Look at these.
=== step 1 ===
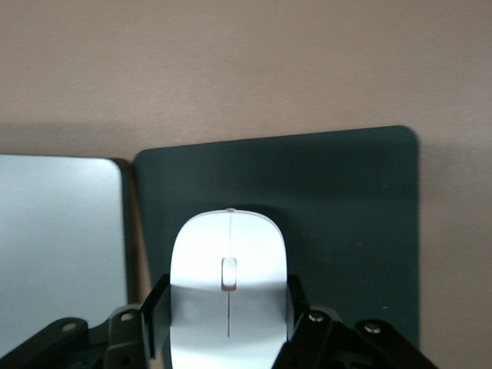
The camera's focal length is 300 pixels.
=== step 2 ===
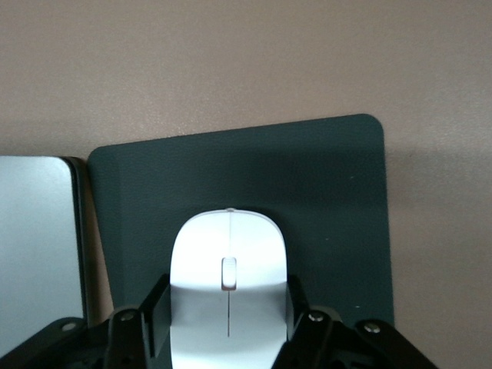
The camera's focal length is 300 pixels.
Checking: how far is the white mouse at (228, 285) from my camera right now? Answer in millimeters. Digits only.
144
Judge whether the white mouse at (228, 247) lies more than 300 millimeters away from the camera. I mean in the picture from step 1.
No.
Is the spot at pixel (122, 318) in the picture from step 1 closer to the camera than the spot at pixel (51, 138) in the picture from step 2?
Yes.
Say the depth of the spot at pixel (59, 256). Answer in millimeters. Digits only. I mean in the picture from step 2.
161
